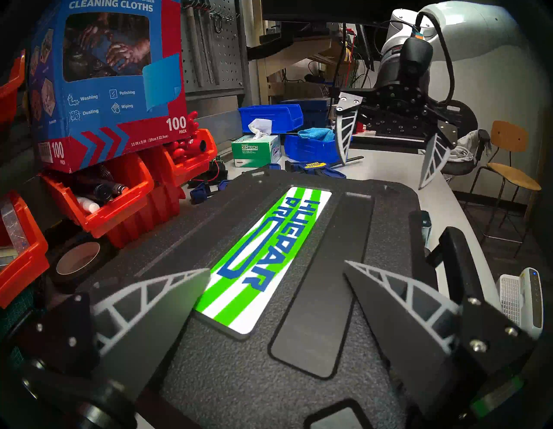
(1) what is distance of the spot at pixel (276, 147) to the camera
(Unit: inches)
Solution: 25.1 inches
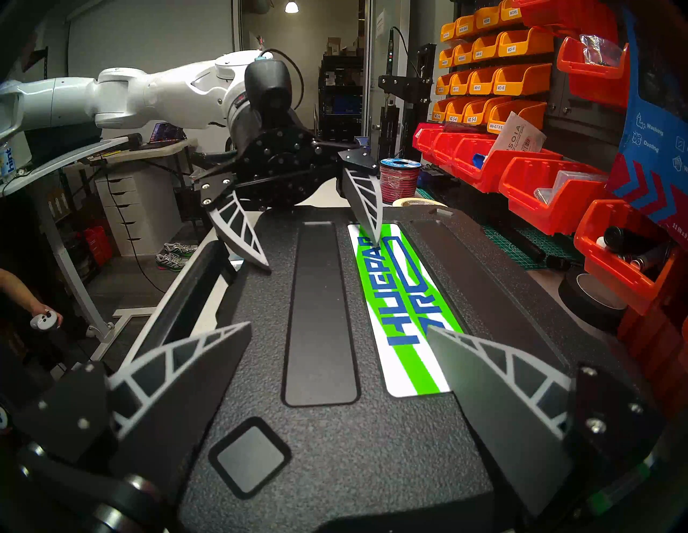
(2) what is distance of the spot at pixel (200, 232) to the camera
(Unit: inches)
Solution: 92.4 inches
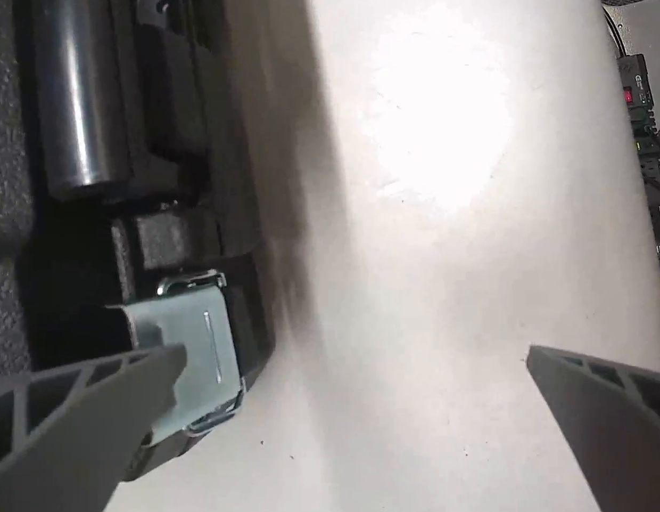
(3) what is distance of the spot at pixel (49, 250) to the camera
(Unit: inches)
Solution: 4.3 inches
